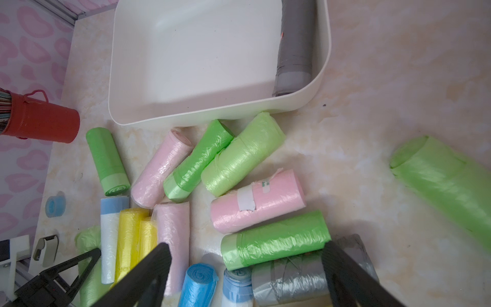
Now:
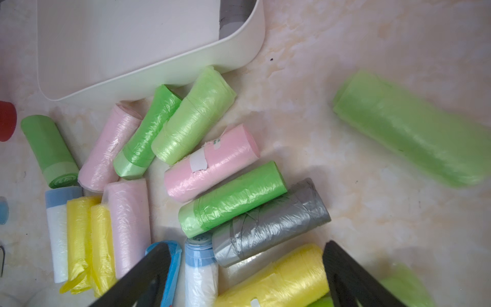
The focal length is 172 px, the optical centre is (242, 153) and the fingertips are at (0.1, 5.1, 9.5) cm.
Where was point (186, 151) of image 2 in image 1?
[232, 185]
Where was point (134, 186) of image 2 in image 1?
[180, 209]
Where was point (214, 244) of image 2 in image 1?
[254, 282]
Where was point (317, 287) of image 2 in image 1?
out of view
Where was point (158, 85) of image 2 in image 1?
[212, 119]
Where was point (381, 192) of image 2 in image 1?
[437, 262]
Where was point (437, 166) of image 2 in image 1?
out of view
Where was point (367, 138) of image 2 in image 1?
[425, 202]
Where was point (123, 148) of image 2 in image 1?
[173, 172]
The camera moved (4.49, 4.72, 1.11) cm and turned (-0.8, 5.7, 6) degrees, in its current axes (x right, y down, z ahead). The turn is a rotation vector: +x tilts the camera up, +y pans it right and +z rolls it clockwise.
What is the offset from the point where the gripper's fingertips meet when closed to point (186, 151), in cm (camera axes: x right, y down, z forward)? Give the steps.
Match in image 1: (232, 185)
Lens distortion: small, but non-square pixels can throw off triangulation
Depth by eye ≈ 24.9 cm
Right of the camera = (x − centre x) × depth / focal length = (186 − 242) × 24.9 / 172 = -8.1 cm
Down from the camera = (y − centre y) × depth / focal length = (151 − 153) × 24.9 / 172 = -0.3 cm
From the fingertips = (right, down, depth) − fingertips = (-8.1, -0.3, 24.9) − (0.1, 5.1, 9.5) = (-8.2, -5.4, 15.4) cm
Between the fingers? no
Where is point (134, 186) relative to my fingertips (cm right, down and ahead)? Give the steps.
Match in image 1: (180, 209)
Lens distortion: small
With the camera's turn undone = (180, 209) rotated by (0.8, -5.7, -6) degrees = (167, 216)
Shift in x = 167 − 134 = 33 px
Pixels from centre = 167 − 242 = -75 px
Depth = (focal length × move right − pixels from centre × move ahead) / shift = (172 × 4.49 − (-75) × 1.11) / 33 = (772.28 − (-83.25)) / 33 = 855.53 / 33 = 25.9 cm
Right of the camera ≈ -16.3 cm
Down from the camera ≈ 4.5 cm
From the fingertips = (right, down, depth) − fingertips = (-16.3, 4.5, 25.9) − (0.1, 5.1, 9.5) = (-16.4, -0.6, 16.4) cm
Between the fingers? no
